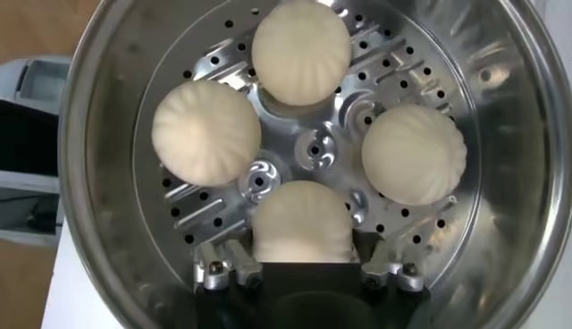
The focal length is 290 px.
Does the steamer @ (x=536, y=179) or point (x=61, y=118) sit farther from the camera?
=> steamer @ (x=536, y=179)
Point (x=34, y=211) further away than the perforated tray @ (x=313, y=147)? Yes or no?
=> yes
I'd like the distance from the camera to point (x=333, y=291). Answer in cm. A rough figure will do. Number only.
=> 14
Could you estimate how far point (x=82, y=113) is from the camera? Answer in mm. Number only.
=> 165
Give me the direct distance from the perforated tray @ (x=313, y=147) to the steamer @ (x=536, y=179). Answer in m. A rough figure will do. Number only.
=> 0.15
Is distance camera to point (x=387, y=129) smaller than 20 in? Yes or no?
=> yes
